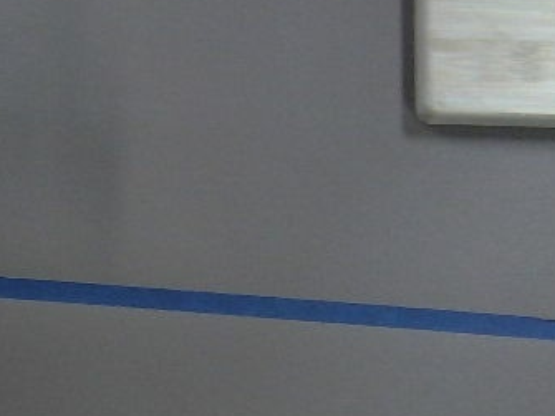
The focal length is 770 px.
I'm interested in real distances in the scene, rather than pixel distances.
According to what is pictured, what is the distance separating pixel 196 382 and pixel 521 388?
0.485ft

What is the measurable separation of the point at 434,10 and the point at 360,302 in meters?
0.137

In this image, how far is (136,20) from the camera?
1.217 ft

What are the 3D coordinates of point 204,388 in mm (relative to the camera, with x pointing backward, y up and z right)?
(-347, -83, -33)

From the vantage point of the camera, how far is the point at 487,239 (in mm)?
366

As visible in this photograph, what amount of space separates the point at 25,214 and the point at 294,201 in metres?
0.126

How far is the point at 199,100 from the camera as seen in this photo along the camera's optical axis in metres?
0.367

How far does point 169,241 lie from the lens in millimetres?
356

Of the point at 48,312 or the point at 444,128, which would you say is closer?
the point at 48,312

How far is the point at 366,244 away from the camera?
1.187ft

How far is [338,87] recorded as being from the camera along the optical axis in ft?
1.222

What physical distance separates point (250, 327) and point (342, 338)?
42 millimetres

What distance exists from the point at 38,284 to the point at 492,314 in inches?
8.25

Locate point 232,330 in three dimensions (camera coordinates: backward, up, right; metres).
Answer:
(-0.352, -0.056, -0.020)

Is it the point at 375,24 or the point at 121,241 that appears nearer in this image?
the point at 121,241

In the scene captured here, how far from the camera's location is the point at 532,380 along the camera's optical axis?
357mm

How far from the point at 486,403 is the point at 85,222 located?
202 millimetres

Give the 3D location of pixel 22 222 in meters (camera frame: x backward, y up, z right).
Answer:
(-0.353, -0.007, -0.119)

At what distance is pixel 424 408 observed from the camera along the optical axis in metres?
0.352

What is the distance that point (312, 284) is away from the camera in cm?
35.7
